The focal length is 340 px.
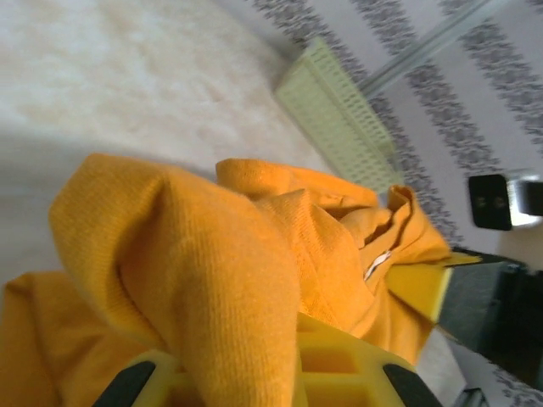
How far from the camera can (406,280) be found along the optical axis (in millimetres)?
213

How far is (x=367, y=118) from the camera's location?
28.99 inches

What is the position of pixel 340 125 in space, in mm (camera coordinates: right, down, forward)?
(125, -134, 557)

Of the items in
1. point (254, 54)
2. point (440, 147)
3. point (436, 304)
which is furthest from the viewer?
point (440, 147)

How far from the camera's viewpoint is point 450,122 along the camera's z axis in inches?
29.81

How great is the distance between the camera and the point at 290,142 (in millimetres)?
523

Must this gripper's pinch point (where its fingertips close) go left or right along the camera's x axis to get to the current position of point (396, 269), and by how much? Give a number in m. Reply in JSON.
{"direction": "right", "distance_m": 0.085}

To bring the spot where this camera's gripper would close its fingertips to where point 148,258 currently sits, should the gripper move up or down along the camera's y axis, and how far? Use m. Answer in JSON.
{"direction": "up", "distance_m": 0.025}

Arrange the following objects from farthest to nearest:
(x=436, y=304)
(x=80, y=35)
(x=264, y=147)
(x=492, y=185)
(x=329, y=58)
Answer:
1. (x=329, y=58)
2. (x=264, y=147)
3. (x=80, y=35)
4. (x=492, y=185)
5. (x=436, y=304)

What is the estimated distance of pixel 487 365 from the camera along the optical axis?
65.0 centimetres

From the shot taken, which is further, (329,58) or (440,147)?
(440,147)

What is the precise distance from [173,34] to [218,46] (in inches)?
3.88

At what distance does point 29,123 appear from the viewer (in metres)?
0.212

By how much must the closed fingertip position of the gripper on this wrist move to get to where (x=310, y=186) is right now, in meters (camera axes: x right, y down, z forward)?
(0.027, -0.047, 0.111)

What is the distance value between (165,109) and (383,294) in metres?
0.255

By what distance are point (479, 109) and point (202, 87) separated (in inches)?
25.11

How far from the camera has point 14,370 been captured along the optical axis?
14.3 cm

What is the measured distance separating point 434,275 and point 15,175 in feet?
0.840

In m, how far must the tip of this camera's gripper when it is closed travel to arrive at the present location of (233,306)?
0.046

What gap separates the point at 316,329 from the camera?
7.8 centimetres

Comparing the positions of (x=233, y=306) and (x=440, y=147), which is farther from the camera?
(x=440, y=147)

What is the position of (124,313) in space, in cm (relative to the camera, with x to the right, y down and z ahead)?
(-2.7, 2.0, 6.2)

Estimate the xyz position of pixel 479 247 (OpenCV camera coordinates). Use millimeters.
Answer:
(444, 85, 686)

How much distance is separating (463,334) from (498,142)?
0.645 metres

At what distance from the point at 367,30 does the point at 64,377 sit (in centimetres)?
80.7

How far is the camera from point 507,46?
70.7cm

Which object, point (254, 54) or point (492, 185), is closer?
point (492, 185)
